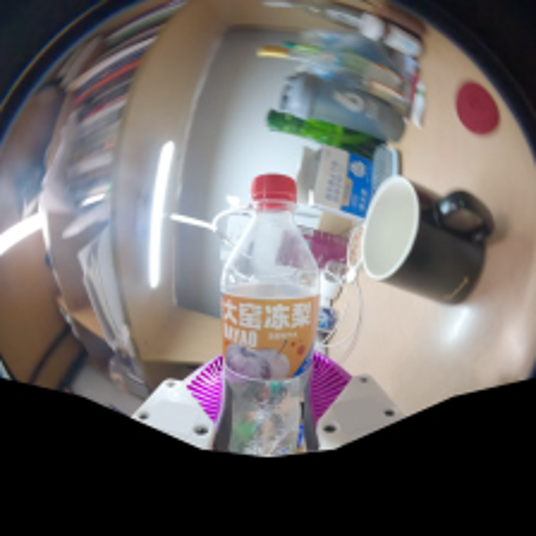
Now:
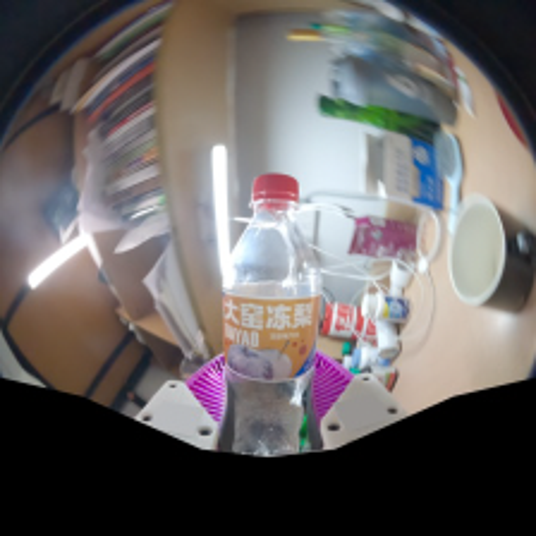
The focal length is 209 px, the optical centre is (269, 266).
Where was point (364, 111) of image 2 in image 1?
[309, 126]
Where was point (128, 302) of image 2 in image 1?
[66, 291]
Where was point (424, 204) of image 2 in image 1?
[353, 213]
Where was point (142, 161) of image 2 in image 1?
[102, 148]
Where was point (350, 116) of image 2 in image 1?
[295, 130]
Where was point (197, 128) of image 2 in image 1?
[155, 124]
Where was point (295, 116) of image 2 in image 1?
[248, 129]
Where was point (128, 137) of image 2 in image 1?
[98, 123]
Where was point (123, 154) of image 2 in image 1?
[89, 139]
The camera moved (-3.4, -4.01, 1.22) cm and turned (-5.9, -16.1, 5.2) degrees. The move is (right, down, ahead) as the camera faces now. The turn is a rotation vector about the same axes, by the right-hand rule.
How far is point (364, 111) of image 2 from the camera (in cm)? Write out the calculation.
Match in image 1: (309, 126)
Lens distortion: too large to triangulate
Depth by eye ≈ 27.5 cm
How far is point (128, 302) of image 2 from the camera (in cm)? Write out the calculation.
Match in image 1: (66, 291)
Lens distortion: too large to triangulate
Depth by eye ≈ 60.7 cm
